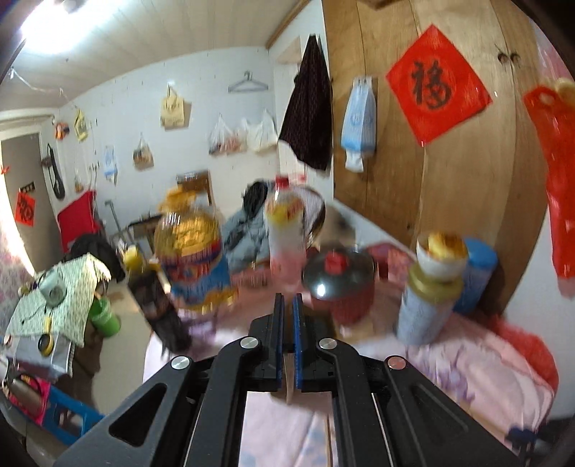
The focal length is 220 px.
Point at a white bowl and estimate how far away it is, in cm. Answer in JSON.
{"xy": [442, 269], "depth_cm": 32.4}
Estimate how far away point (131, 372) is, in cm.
101.1
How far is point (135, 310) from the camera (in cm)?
152.7
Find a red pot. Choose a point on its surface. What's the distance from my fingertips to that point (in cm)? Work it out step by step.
Where the fingertips would meet: at (288, 302), depth ≈ 13.1 cm
Red pot: at (338, 278), depth ≈ 45.3 cm
Forward = object depth - fingertip depth = 45.3 - 13.1 = 32.2 cm
Right of the fingertips ≈ 10.4 cm
Down from the fingertips ≈ 3.6 cm
Distance = √(forward² + right² + down²) = √(32.2² + 10.4² + 3.6²) = 34.0 cm
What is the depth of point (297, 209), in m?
0.50
